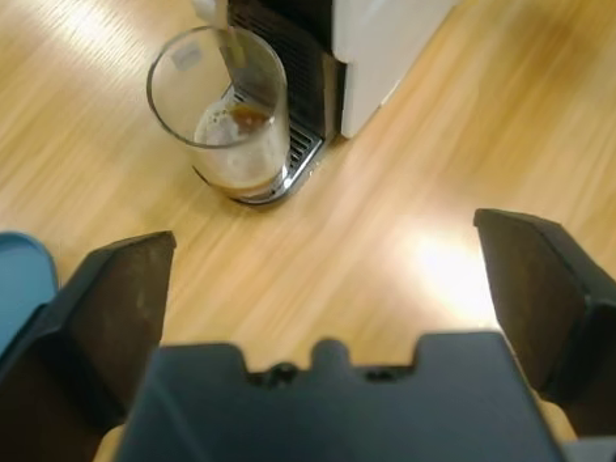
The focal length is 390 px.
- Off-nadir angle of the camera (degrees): 16 degrees
